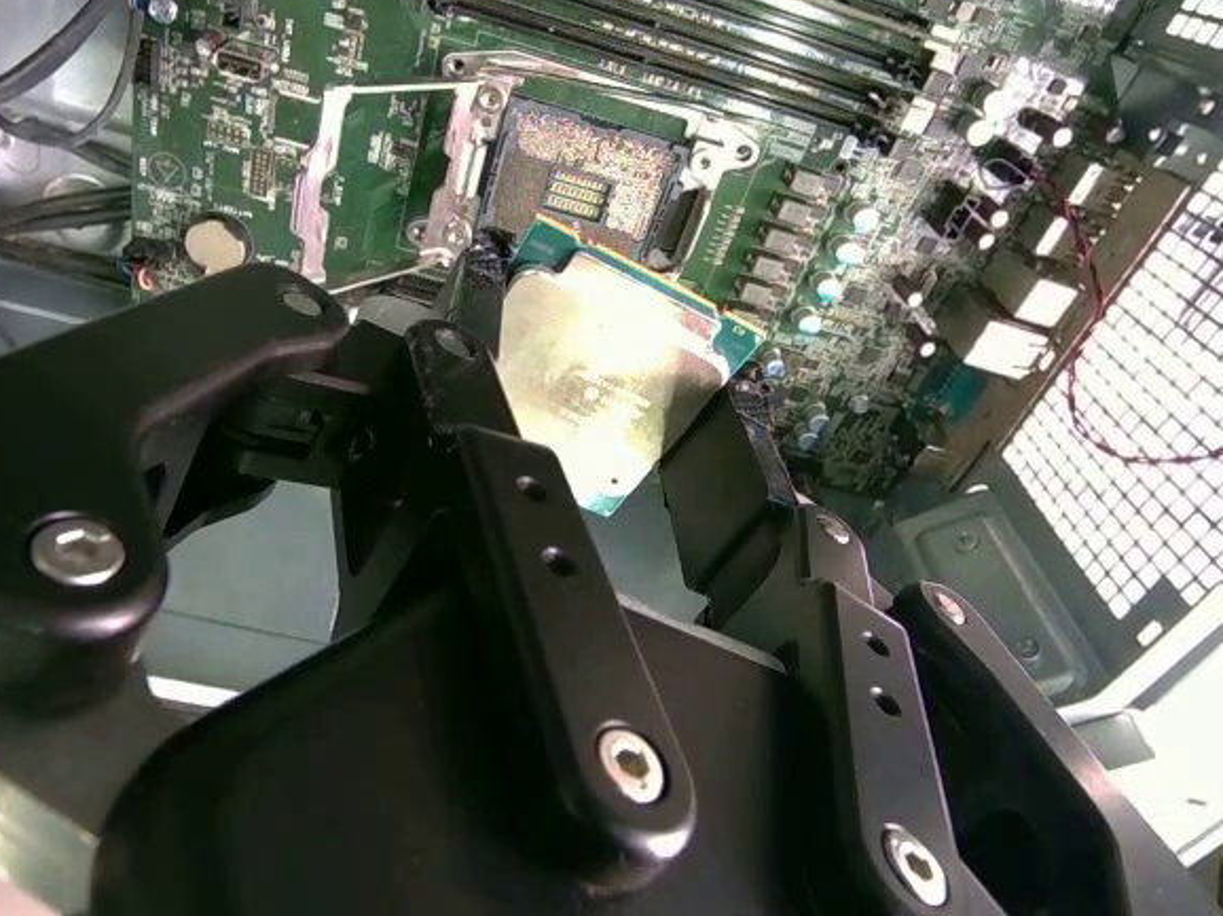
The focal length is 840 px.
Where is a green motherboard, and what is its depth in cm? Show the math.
Position in the image: (745, 92)
Endpoints: (136, 196), (1122, 196)
Apparent span = 1122 - 136 = 986 px
Actual span ≈ 31.7 cm
Distance = focal length · actual span / apparent span = 840 · 31.7 / 986 = 27.0 cm
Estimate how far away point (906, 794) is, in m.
0.074
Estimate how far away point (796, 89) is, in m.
0.255
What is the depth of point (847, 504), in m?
0.344
